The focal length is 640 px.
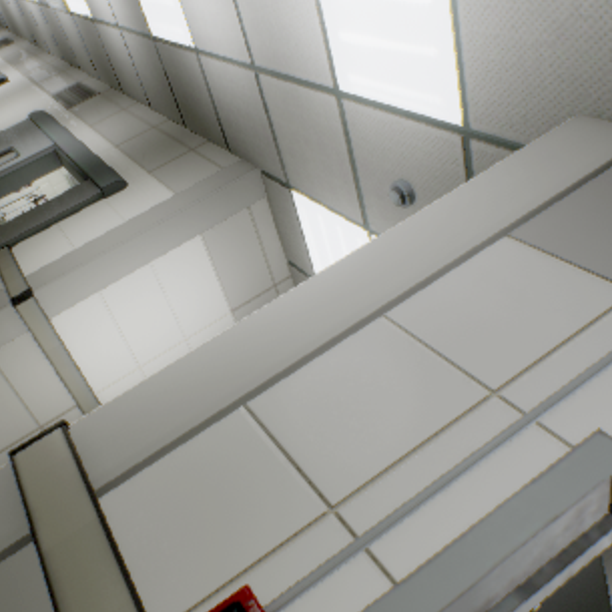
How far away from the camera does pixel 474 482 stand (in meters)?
1.52

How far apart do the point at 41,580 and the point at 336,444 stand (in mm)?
798

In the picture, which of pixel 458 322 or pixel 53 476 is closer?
pixel 53 476

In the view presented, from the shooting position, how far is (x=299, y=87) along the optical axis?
4115 millimetres

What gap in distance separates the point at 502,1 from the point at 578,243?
1085 millimetres

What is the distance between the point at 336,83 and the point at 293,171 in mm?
1191

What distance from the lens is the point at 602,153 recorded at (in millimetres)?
2309

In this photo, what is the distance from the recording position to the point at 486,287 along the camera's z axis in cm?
198

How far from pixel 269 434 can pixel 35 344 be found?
12.9 ft

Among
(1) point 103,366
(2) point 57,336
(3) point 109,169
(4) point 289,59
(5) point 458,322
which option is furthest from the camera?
(3) point 109,169

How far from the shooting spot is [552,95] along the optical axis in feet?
8.46

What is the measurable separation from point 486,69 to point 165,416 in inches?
78.1

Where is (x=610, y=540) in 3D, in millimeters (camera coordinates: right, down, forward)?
(638, 498, 1528)

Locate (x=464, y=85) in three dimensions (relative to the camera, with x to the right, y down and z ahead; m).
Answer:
(0.68, -0.99, 2.94)

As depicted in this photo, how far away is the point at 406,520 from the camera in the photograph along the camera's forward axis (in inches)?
58.3

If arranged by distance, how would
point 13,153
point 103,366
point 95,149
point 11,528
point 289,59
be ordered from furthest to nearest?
point 13,153
point 95,149
point 103,366
point 289,59
point 11,528

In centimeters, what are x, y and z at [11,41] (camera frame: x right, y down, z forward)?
(-634, -569, 1267)

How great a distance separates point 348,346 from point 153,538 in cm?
75

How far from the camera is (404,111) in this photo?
11.2 feet

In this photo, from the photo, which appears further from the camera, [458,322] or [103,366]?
[103,366]

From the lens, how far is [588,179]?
2251 millimetres

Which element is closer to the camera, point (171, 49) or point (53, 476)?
point (53, 476)

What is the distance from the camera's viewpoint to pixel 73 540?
154 cm
